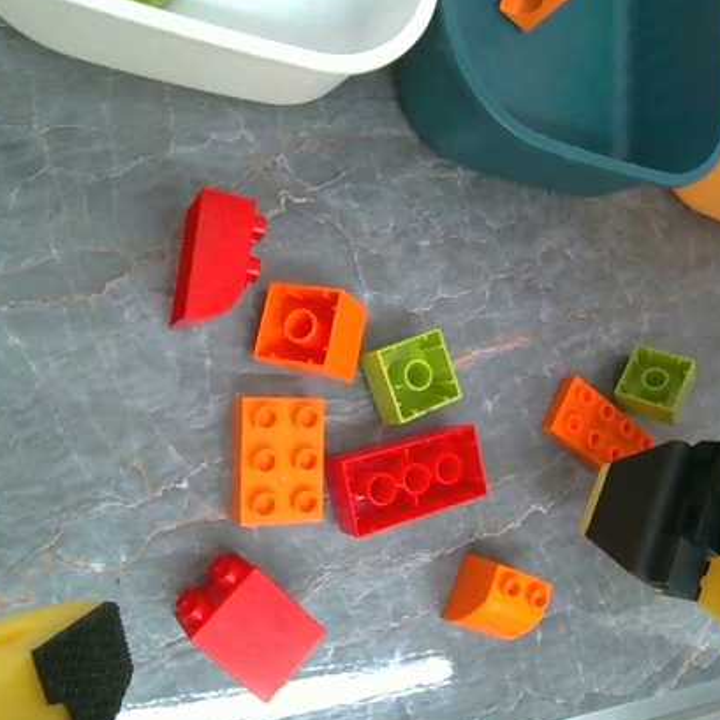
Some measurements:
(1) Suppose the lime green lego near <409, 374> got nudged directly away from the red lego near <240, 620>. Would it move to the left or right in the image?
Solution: right
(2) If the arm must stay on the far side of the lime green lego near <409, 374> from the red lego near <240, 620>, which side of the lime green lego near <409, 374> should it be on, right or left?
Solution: right
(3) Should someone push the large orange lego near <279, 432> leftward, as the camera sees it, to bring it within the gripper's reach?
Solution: no
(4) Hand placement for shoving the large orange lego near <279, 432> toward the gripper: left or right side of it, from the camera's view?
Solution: left
